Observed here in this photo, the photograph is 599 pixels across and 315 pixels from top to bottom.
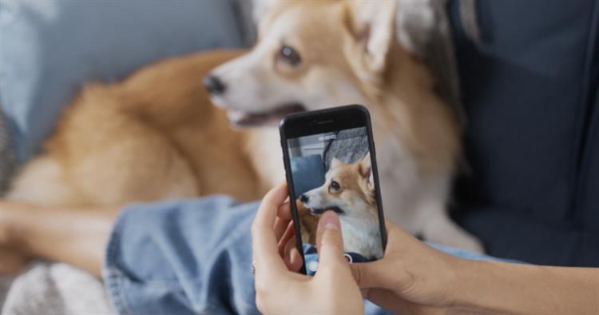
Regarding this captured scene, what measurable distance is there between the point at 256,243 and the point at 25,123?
34.7 inches

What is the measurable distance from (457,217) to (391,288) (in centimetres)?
68

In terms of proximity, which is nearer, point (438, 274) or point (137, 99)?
point (438, 274)

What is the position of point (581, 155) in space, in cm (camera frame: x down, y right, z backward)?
(0, 54, -97)

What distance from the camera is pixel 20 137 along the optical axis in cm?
116

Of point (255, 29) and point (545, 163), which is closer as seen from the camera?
point (545, 163)

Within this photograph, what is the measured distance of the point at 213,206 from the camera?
84cm

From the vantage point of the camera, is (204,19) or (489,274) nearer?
(489,274)

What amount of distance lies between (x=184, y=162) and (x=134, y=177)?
0.14 meters

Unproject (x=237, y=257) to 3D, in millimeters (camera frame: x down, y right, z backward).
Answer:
(143, -89, -723)

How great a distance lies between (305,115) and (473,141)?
27.0 inches

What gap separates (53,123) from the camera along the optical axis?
119cm

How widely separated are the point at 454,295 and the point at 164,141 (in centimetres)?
88

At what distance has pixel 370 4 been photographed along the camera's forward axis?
99 cm

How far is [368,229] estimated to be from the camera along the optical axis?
21.4 inches

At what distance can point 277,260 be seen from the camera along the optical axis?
473 millimetres

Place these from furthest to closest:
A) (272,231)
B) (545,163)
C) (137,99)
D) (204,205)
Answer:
(137,99), (545,163), (204,205), (272,231)

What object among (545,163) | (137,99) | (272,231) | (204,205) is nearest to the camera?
(272,231)

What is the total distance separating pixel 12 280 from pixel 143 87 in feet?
1.80

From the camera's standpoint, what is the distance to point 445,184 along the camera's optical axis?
1.16 m

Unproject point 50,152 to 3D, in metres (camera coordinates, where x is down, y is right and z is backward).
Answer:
(-0.01, -0.59, -1.19)

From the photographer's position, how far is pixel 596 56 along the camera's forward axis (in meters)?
0.89

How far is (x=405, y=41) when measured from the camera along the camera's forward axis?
1127 millimetres
